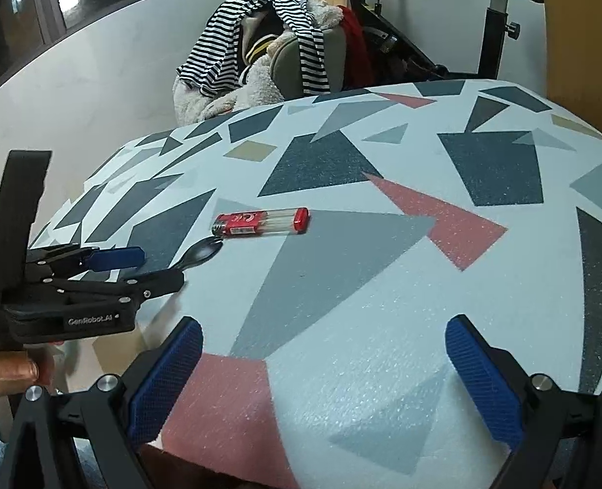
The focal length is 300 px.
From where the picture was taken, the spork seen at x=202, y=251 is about 0.245 meters away.
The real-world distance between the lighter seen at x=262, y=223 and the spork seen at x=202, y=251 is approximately 0.057 meters.
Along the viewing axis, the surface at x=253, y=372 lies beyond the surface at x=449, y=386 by 0.036 meters.
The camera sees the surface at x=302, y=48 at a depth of 0.657 meters.
